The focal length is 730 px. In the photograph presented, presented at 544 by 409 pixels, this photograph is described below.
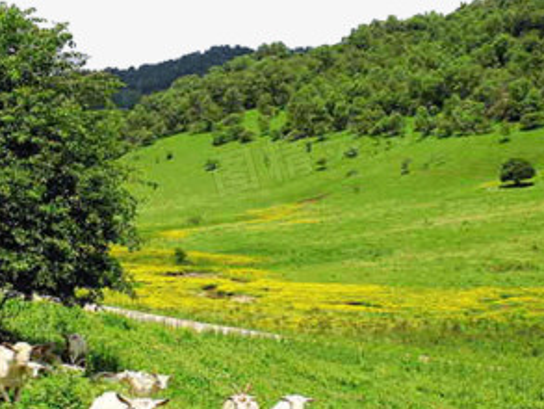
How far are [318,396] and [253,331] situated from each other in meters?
22.1

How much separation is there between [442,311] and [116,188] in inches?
1702

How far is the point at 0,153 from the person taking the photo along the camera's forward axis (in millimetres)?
21655

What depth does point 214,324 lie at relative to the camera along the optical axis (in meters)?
51.4

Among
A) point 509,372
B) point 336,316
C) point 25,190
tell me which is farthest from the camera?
point 336,316

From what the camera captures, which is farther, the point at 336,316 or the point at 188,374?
the point at 336,316

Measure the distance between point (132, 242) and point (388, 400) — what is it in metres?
11.8

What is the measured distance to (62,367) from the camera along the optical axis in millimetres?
22173

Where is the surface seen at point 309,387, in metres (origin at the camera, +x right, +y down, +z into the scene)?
(1.35, 7.29, 29.36)

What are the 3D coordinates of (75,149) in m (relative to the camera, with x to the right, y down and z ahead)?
(-6.56, -1.83, 23.64)

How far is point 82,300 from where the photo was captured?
25.0 meters

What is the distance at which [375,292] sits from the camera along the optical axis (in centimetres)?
7326

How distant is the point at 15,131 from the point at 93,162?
324 cm

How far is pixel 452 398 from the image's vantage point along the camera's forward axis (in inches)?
1245

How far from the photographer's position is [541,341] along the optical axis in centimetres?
5029

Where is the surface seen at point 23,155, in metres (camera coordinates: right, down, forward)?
(-8.18, -1.64, 23.09)

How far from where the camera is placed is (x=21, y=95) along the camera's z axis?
2290 cm

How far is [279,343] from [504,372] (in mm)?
11233

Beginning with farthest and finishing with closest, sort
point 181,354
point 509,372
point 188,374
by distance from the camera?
point 509,372 > point 181,354 > point 188,374

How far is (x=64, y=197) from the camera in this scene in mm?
23462

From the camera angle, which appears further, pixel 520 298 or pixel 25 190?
pixel 520 298

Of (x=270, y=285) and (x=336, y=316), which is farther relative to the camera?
(x=270, y=285)

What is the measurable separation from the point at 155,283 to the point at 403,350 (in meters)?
37.7
